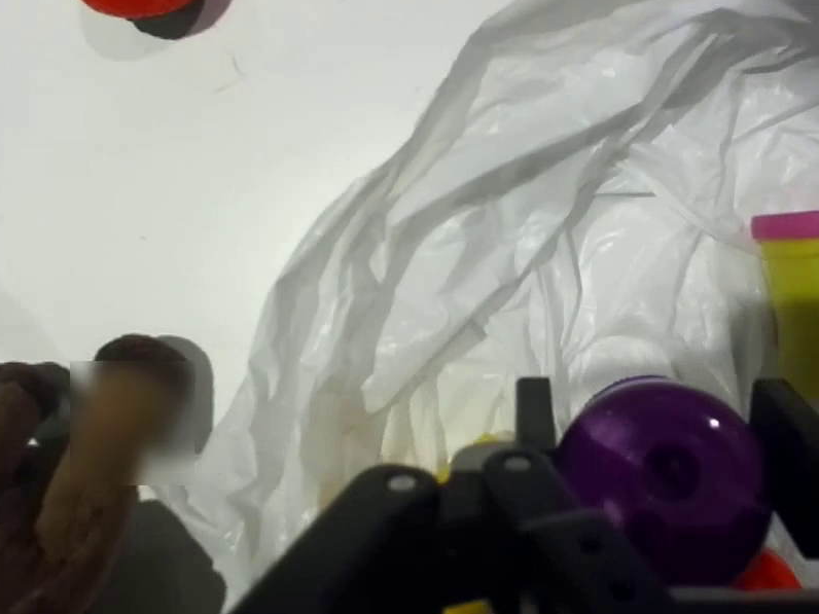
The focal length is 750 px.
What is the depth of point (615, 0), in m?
0.208
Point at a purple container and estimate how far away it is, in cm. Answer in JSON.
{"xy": [659, 457], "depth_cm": 15.0}
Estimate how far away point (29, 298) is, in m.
0.291
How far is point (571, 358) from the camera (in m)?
0.261
